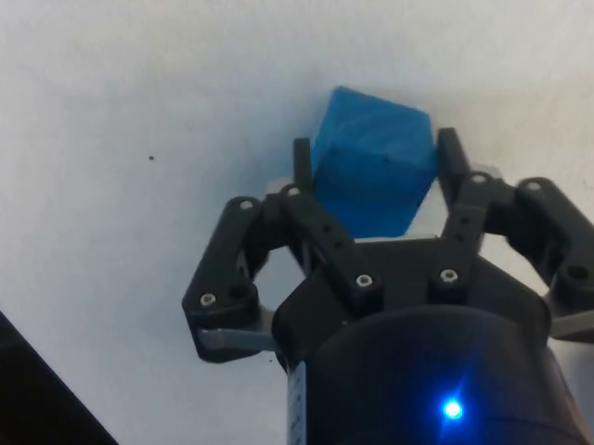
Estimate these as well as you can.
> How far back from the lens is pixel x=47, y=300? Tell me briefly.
The depth at pixel x=47, y=300 is 39.5 centimetres.
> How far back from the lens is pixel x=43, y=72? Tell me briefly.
The depth at pixel x=43, y=72 is 28.1 centimetres.
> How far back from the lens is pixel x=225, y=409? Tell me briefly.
The depth at pixel x=225, y=409 is 46.7 centimetres.
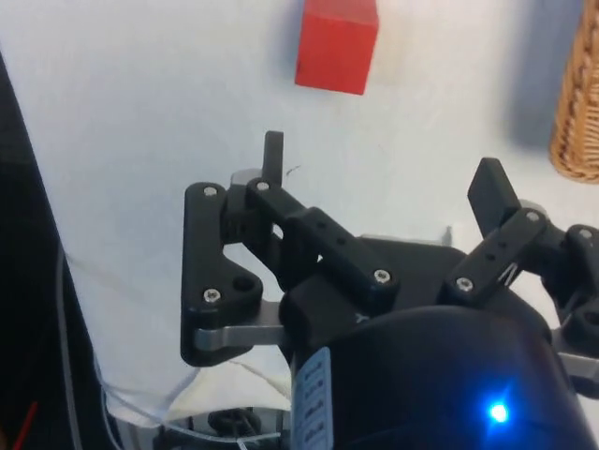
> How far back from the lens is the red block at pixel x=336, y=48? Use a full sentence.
The depth at the red block at pixel x=336, y=48 is 37.5 centimetres.
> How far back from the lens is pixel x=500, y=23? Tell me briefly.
The depth at pixel x=500, y=23 is 40.7 centimetres.
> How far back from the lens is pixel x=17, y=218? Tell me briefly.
The depth at pixel x=17, y=218 is 129.0 centimetres.
